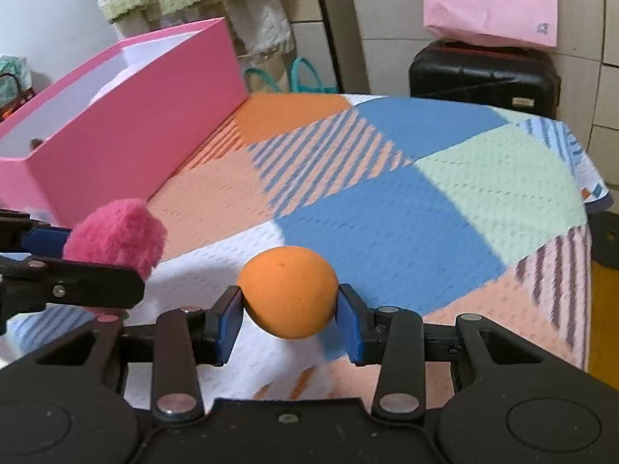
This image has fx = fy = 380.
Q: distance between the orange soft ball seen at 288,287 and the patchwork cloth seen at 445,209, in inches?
6.2

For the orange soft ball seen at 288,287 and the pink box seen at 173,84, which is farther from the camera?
pink box

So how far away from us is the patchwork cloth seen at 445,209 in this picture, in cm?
23.5

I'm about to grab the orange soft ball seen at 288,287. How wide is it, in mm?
33

